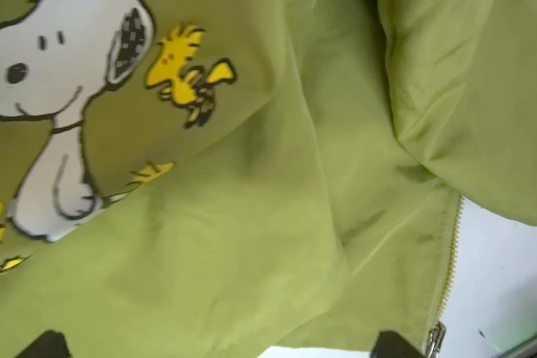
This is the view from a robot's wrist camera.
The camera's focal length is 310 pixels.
Is the Euclidean distance from the gripper fingertips to the green cloth at pixel column 408, row 72 at most 10 centimeters?
no
is the pale zipper at pixel column 437, row 334 too far away for the fingertips if they can only reach 10 centimeters?
yes
